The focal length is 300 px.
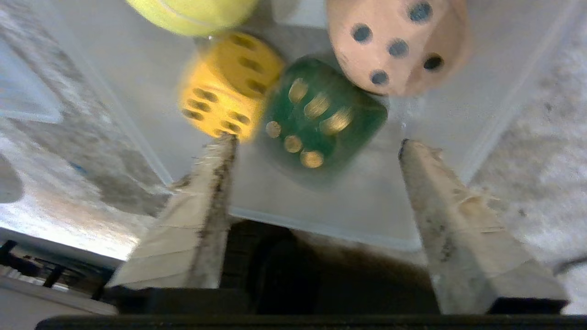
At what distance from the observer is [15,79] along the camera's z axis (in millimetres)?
294

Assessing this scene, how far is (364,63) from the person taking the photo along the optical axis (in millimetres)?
122

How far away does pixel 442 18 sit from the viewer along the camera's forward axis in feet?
0.33

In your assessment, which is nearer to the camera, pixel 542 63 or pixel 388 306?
pixel 542 63

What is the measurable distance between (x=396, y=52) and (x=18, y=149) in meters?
0.56

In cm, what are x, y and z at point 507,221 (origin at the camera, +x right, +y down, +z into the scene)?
(19.4, 5.0, 26.5)

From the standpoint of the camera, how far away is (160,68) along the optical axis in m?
0.23

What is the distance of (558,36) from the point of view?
14.3 cm

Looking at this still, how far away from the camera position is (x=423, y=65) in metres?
0.12

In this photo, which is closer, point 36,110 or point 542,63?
point 542,63

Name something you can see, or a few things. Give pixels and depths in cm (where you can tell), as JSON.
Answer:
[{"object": "tan die", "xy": [396, 44], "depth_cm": 11.3}, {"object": "yellow die", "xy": [229, 85], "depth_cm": 15.0}, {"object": "green die", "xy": [321, 114]}]

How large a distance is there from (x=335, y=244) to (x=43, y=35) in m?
0.37

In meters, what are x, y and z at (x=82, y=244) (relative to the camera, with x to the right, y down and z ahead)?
(-0.669, 0.246, 0.929)

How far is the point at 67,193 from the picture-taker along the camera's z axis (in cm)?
54.9

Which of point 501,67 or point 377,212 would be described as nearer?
point 501,67

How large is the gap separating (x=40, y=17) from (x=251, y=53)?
0.609 feet

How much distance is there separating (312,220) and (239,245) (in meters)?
0.17

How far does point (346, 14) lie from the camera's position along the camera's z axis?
11.2cm
